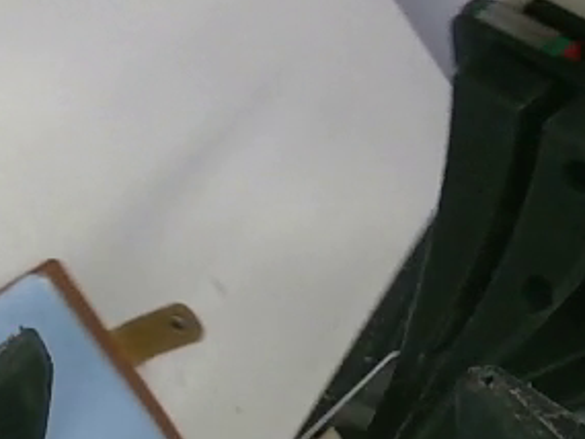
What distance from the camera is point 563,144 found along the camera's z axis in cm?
15.9

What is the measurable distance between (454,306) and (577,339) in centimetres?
3.4

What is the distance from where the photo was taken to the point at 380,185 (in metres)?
0.585

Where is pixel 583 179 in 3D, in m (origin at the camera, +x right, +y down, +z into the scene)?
(0.059, -0.008, 0.162)

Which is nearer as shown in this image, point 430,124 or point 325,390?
point 325,390

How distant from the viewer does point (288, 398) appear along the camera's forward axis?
0.432 meters

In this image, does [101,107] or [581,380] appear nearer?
[581,380]

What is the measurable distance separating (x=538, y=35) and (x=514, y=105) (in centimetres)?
1.8

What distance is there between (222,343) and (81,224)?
0.095 metres

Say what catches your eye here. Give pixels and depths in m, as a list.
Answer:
- holder (70,419): 0.317 m

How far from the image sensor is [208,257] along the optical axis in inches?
17.00

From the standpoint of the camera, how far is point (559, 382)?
208mm

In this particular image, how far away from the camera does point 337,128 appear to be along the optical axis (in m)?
0.574

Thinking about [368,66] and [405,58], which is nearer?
[368,66]

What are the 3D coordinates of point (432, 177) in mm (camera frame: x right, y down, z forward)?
(111, -33, 646)

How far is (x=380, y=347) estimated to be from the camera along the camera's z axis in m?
0.510

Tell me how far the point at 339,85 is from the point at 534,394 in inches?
19.41

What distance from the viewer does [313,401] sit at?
0.446 m
